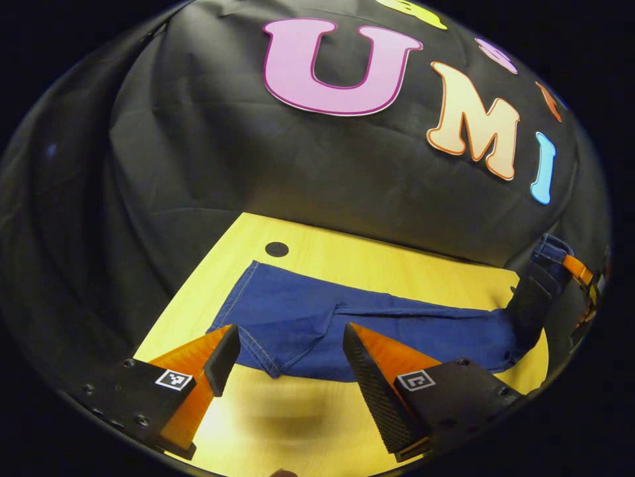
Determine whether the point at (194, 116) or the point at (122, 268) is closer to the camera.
The point at (194, 116).

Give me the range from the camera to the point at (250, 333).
About 28.2 centimetres.

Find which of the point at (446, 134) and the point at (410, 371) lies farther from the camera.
The point at (446, 134).

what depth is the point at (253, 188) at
About 51.7 centimetres.

